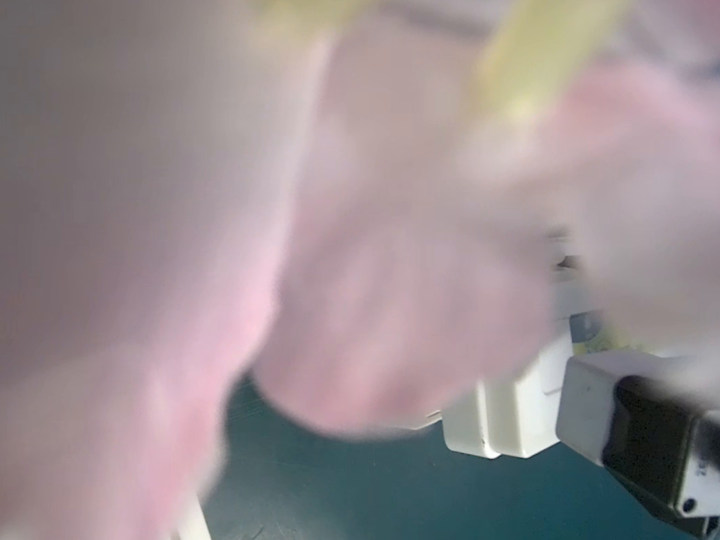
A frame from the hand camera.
> How far from the camera would you say the point at column 600, row 379 is?
1. 9.6 centimetres
2. 15.9 centimetres
2
> Measure how far the point at column 634, row 460 and the point at column 275, row 503 are from each other.
1. 11.1 centimetres
2. 17.0 centimetres
2
> Can you measure the point at column 600, row 379 to the point at column 618, row 515?
1. 84.0 centimetres
2. 41.9 centimetres
2
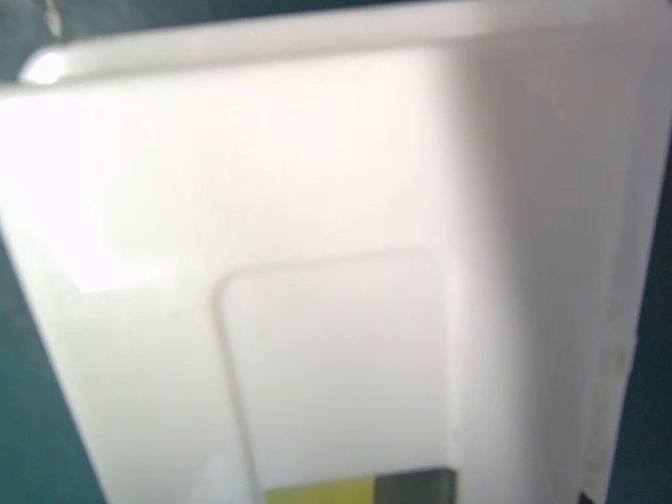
> How far from the camera would you say the point at column 425, row 21 is?
1. 3.3 centimetres
2. 6.8 centimetres
2
> Measure how far the point at column 616, row 444 and the point at column 425, row 21 are from each other.
1. 21.7 centimetres
2. 10.3 centimetres
2
> Can you measure the point at column 146, row 17 to the point at column 485, row 383?
1. 7.3 centimetres
2. 32.0 centimetres
3. 3.5 centimetres
4. 15.3 centimetres
1
